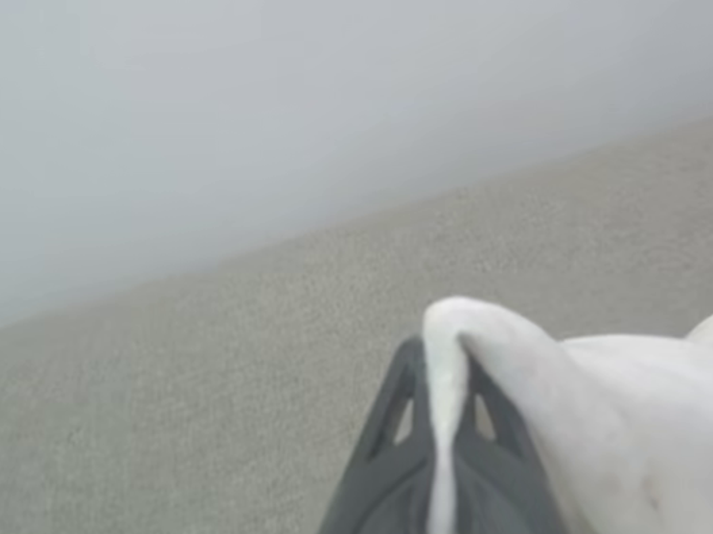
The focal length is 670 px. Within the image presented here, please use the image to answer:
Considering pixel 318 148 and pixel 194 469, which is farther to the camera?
pixel 318 148

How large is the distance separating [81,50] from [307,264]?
256mm

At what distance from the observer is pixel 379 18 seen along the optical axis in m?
0.521

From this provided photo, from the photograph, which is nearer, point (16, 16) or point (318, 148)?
point (16, 16)

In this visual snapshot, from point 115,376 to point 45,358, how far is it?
0.200 feet

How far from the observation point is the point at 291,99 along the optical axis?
0.548m

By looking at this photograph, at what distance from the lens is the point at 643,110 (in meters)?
0.588

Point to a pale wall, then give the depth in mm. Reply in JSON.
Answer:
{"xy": [152, 43], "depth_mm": 516}

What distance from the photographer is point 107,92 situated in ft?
1.747

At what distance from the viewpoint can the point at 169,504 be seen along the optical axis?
26.6 cm

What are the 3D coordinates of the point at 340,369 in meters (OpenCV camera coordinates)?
(-0.006, 0.046, 0.301)

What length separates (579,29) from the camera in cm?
54.1

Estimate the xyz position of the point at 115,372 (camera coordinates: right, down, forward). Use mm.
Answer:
(-118, 53, 352)

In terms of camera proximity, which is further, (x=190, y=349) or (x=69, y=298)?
(x=69, y=298)

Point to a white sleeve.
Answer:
(696, 448)

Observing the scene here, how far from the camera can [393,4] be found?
51.6cm

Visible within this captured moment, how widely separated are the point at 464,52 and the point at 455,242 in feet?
0.790

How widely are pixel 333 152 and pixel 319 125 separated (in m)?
0.026

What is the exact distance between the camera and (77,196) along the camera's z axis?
1.885 feet
